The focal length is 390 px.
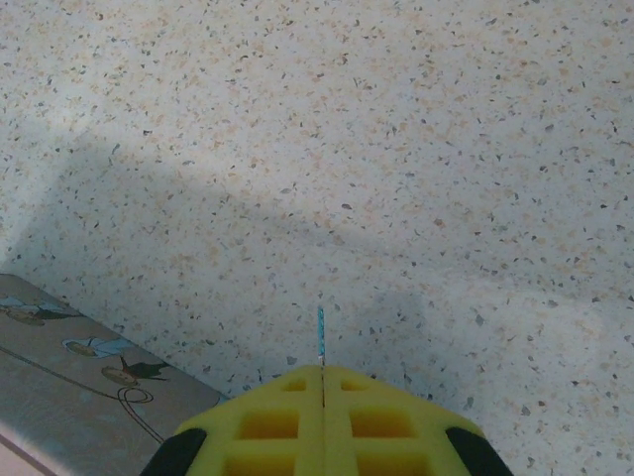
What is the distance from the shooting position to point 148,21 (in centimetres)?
20.8

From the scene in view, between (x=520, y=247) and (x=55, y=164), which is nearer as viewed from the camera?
(x=520, y=247)

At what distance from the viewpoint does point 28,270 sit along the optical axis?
193mm

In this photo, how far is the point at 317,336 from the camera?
16.3cm

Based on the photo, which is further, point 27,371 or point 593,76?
point 593,76

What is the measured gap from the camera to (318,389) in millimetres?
78

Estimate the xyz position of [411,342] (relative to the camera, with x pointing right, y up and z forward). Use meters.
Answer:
(0.037, -0.040, 0.156)

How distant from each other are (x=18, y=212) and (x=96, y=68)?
0.09 m

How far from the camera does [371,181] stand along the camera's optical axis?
0.17m

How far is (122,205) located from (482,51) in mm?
184

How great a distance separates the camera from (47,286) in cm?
19.0

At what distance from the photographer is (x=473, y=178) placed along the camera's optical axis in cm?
16.3

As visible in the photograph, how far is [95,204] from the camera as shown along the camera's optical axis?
0.634 ft

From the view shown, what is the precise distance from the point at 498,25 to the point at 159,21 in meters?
0.17

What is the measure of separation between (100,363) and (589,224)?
0.20 metres

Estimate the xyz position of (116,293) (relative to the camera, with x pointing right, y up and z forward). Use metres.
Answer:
(-0.096, -0.024, 0.182)

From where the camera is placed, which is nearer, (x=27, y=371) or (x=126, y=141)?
(x=27, y=371)

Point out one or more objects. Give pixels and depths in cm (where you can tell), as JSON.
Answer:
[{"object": "key", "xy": [322, 342]}, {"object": "table", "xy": [396, 149], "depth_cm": 17.1}]
